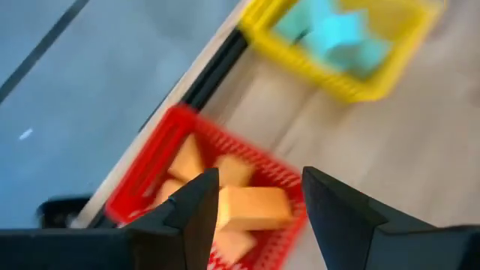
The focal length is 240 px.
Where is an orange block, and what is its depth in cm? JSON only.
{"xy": [253, 207], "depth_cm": 21.2}
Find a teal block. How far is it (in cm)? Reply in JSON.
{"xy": [292, 25], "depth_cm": 27.3}
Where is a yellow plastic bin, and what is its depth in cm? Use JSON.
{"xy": [402, 19], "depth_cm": 24.6}
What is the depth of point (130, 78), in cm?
117.5
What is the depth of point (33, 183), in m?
1.104
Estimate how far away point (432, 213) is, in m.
0.235
